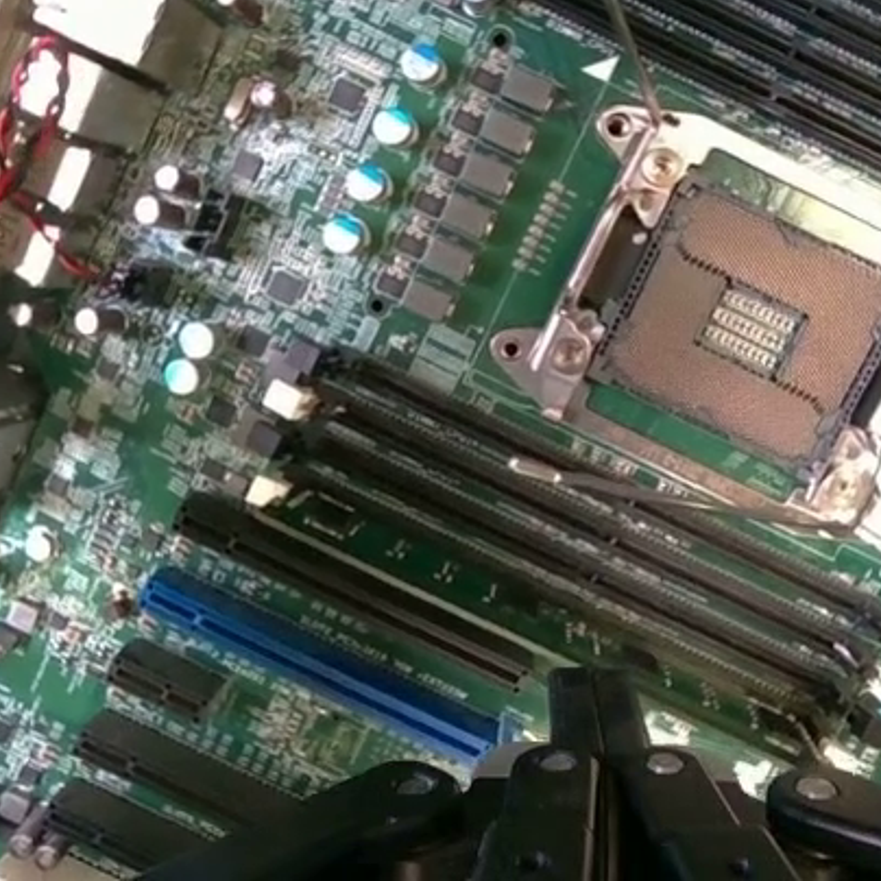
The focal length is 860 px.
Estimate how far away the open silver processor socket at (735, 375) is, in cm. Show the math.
True size ≈ 8.2 cm
Opposite edges: (681, 490), (834, 167)
Size in pixels = sqrt((834 - 681)^2 + (490 - 167)^2) = 357 px
Distance from the camera = focal length * true size / size in pixels = 860 * 8.2 / 357 = 19.8 cm
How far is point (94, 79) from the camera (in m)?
0.171
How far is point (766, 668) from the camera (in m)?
0.203
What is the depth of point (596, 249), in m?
0.196
